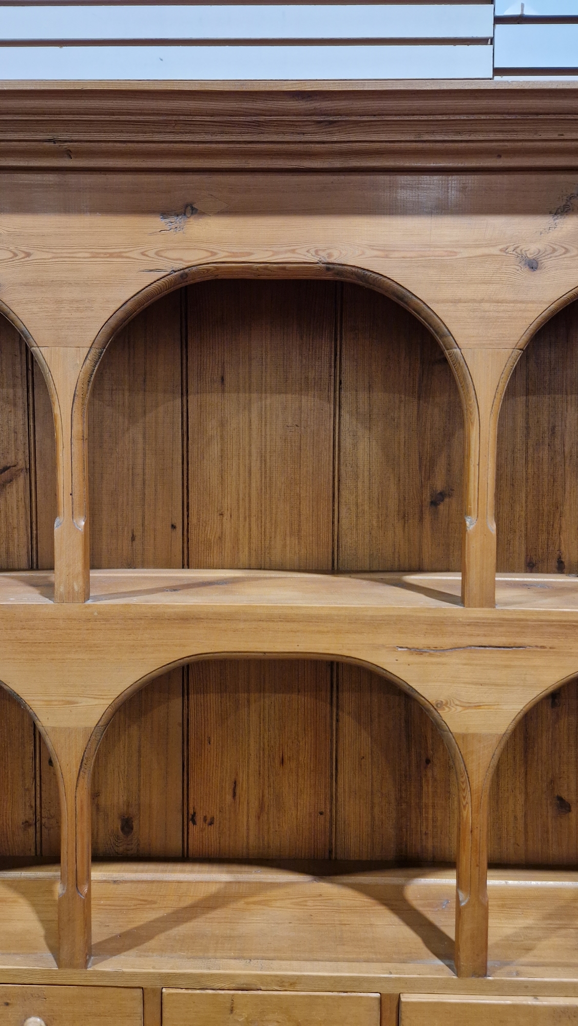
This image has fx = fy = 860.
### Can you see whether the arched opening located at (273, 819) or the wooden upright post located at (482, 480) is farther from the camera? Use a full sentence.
In this photo, of the arched opening located at (273, 819) and the wooden upright post located at (482, 480), the more distant one is the arched opening.

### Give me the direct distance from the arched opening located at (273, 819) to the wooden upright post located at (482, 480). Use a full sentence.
The distance from the arched opening located at (273, 819) to the wooden upright post located at (482, 480) is 41.4 centimetres.

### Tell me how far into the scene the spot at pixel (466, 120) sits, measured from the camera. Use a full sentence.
Relative to the camera, the spot at pixel (466, 120) sits at a depth of 65.8 centimetres.

